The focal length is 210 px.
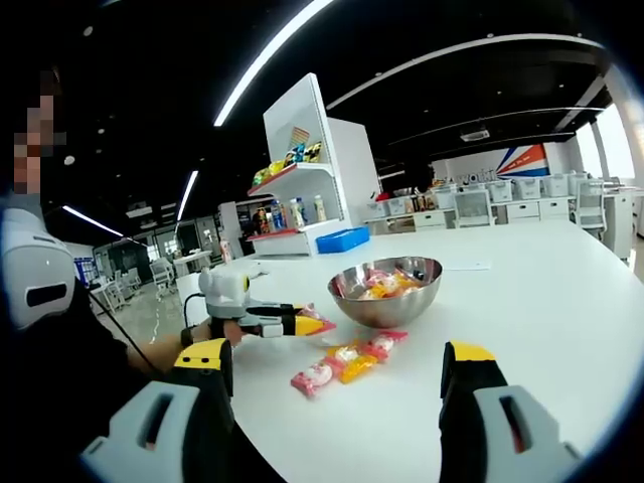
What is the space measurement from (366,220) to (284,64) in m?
2.524

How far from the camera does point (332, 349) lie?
0.972 feet

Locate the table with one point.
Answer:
(564,322)

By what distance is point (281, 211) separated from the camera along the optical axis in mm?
1394

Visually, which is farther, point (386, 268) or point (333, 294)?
point (386, 268)

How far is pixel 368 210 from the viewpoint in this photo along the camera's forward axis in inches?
123.27

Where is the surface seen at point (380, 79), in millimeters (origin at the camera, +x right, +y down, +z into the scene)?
(718, -2369, 2366)

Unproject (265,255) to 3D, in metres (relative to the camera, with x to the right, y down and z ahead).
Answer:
(-0.523, 0.100, 1.614)

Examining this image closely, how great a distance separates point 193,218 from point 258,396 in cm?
754.9

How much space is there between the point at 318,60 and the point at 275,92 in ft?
2.656

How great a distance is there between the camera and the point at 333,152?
137.1 centimetres

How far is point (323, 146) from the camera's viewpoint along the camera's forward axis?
4.439 ft

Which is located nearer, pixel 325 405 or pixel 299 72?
pixel 325 405

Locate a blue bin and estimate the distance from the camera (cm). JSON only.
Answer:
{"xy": [340, 242], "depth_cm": 108.3}

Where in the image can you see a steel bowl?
(385, 294)

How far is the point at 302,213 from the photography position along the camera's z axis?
151.8 centimetres

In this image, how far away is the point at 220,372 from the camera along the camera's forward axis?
0.232ft

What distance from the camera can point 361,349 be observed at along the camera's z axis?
274mm

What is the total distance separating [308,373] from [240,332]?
0.417 feet

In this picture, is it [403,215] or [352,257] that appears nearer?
[352,257]
